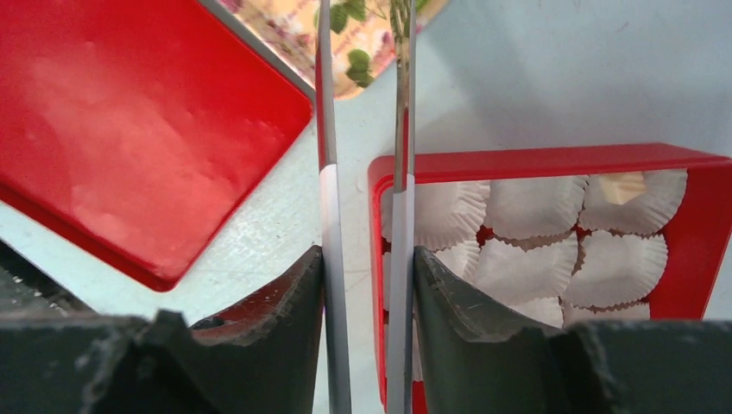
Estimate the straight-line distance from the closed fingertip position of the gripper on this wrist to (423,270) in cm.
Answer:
3.8

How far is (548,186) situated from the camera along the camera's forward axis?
0.284 metres

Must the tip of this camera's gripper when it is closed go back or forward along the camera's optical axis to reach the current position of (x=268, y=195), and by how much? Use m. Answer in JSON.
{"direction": "forward", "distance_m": 0.139}

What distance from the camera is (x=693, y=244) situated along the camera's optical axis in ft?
0.935

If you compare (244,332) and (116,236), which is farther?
(116,236)

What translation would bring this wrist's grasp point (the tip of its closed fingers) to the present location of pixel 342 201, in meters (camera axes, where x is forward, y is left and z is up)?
(0.145, 0.021, 0.023)

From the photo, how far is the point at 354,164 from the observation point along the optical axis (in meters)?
0.285

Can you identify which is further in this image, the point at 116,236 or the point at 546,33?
the point at 116,236

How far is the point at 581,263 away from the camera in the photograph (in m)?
0.306

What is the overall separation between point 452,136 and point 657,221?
18.5cm

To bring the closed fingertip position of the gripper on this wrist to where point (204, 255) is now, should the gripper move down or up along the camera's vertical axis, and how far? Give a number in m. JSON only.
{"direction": "down", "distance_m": 0.022}

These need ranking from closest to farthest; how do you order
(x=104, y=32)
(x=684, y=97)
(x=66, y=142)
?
(x=104, y=32), (x=66, y=142), (x=684, y=97)

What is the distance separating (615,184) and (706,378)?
0.307 metres

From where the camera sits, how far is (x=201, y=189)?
0.281 meters

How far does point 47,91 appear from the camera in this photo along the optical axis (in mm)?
250

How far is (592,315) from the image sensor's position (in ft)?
1.061

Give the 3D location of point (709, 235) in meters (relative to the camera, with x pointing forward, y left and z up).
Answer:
(0.271, -0.251, -0.020)

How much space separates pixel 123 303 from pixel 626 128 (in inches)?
17.19

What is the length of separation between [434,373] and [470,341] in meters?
0.040

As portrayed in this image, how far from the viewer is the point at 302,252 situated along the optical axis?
308 millimetres

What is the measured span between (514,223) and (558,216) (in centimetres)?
3.5

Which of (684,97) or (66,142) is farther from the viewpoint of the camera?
(684,97)

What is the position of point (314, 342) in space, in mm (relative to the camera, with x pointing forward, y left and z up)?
(120, 18, -44)

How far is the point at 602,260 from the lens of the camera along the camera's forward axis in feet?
1.003

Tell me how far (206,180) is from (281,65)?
10.2 centimetres

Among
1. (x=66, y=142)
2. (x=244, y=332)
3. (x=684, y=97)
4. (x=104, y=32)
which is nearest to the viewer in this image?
(x=244, y=332)

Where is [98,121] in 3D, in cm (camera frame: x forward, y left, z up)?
(25.8, 19.0, 6.1)
